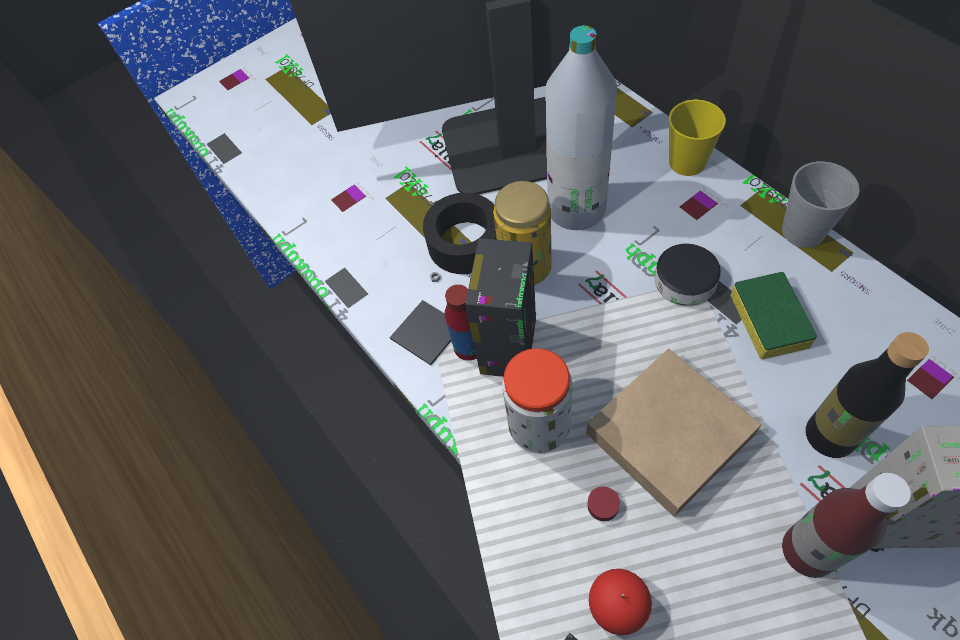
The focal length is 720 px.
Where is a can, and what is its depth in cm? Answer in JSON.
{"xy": [687, 274], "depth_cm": 96.8}
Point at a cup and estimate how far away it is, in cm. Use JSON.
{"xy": [693, 125], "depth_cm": 108.5}
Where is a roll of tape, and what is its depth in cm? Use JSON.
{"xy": [451, 217], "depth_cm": 107.4}
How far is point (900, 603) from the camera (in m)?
0.776
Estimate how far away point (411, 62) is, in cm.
98.0
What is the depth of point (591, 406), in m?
0.923
